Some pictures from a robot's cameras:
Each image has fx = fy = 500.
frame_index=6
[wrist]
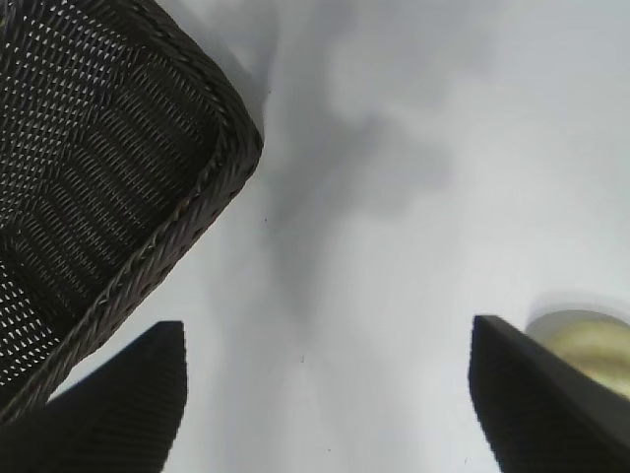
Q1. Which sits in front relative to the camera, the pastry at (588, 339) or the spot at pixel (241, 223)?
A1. pastry at (588, 339)

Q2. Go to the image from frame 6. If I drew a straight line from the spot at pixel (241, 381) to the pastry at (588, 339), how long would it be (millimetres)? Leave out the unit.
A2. 211

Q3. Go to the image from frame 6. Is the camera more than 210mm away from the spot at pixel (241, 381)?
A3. yes

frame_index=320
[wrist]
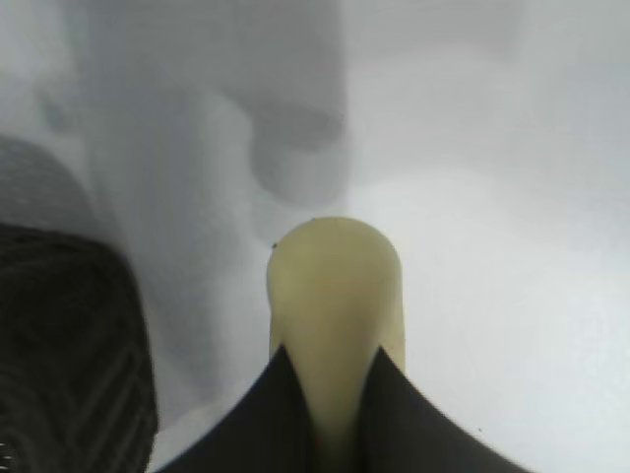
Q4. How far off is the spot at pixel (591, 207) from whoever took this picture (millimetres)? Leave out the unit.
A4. 189

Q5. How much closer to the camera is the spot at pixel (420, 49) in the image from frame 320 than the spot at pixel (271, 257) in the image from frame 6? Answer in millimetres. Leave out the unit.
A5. 151

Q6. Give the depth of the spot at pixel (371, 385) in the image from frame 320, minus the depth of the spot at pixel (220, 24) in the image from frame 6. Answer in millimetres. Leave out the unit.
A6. -268

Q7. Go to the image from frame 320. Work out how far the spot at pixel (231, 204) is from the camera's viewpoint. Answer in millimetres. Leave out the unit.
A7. 229

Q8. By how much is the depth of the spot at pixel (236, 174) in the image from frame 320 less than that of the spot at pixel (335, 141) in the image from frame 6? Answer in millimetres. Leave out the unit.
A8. 101

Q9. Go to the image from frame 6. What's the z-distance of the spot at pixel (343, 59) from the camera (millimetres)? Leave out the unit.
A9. 324

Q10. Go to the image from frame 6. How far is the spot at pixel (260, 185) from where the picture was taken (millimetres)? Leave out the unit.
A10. 340

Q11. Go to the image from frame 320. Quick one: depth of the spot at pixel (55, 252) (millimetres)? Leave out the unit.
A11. 221

